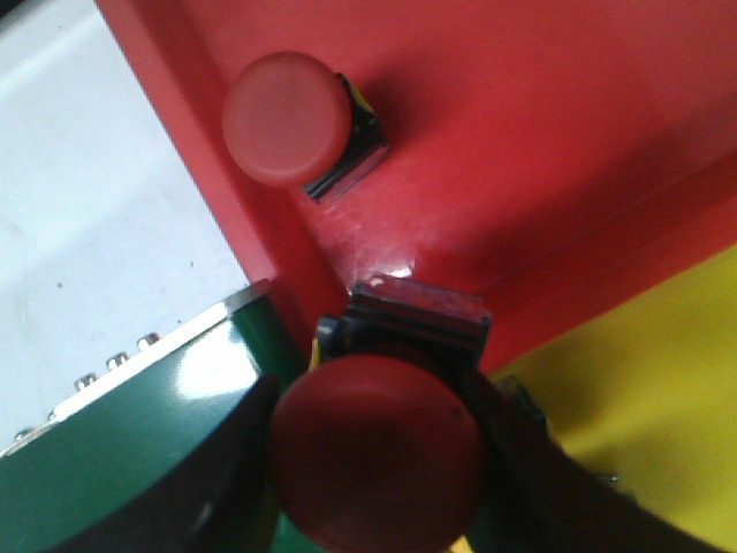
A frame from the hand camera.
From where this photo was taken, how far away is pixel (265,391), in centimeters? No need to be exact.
10 centimetres
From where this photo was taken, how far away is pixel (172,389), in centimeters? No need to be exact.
19 centimetres
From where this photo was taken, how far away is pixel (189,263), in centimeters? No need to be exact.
26 centimetres
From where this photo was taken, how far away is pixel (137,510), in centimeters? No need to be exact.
7 centimetres
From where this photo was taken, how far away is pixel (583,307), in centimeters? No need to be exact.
20 centimetres
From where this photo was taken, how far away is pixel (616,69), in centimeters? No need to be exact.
22 centimetres
